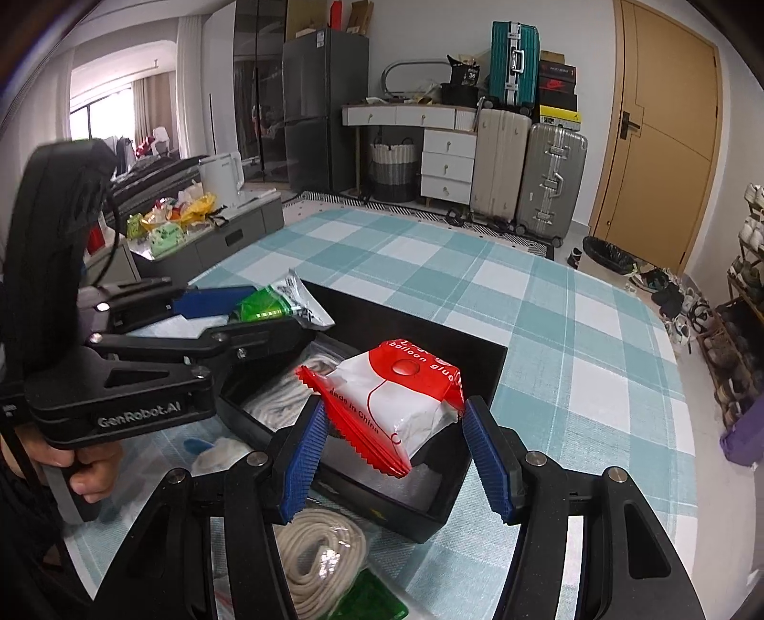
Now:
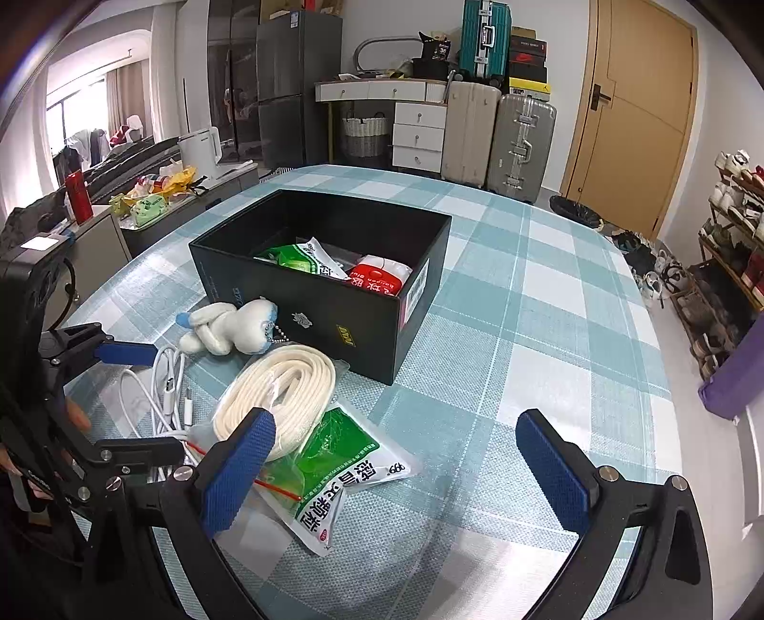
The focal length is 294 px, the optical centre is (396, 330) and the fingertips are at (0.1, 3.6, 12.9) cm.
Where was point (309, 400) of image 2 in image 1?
[338, 576]
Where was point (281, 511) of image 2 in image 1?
out of view
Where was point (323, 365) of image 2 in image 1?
[352, 537]
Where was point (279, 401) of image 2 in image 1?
[307, 571]
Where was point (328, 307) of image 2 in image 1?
[359, 489]
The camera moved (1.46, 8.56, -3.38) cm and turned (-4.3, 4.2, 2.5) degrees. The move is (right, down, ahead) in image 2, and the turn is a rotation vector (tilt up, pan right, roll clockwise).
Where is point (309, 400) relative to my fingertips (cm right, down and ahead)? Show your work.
Same point in image 1: (338, 576)
Lens distortion: too large to triangulate
Depth: about 15.6 cm
Right of the camera: about -4.9 cm
Down from the camera: about 3.9 cm
Offset = (right, down, depth) - fingertips = (-4.9, 3.9, 15.6) - (0.1, 3.6, 12.9) = (-5.0, 0.3, 2.7) cm
If I closed now, would that point be between the fingertips? no
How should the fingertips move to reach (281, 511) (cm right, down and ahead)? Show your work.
Same point in image 1: out of view, so can't triangulate
Depth: about 11.9 cm
Right of the camera: about -5.8 cm
Down from the camera: about 9.1 cm
Offset = (right, down, depth) - fingertips = (-5.8, 9.1, 11.9) - (0.1, 3.6, 12.9) = (-5.9, 5.5, -1.0) cm
If I closed now, would that point be between the fingertips? no
